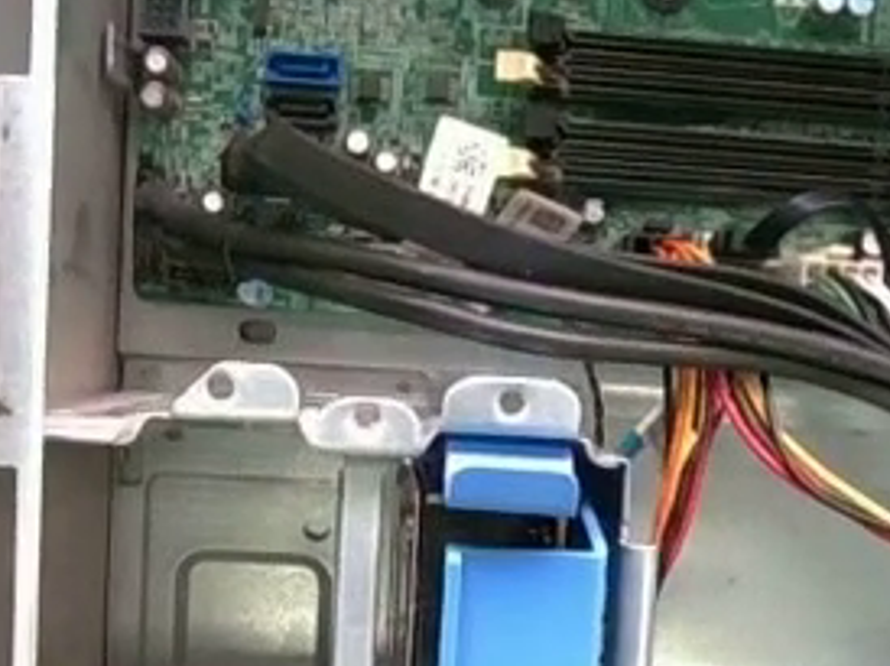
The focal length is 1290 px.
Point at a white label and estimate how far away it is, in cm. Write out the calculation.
Location: (469, 157)
Edge pixels: (425, 149), (498, 178)
Span in pixels = √((498 - 425)² + (178 - 149)²) = 79 px
True span ≈ 1.4 cm
Depth = focal length · true span / span in pixels = 1290 · 1.4 / 79 = 22.9 cm
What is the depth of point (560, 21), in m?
0.278
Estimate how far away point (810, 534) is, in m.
0.330
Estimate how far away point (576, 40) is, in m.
0.290
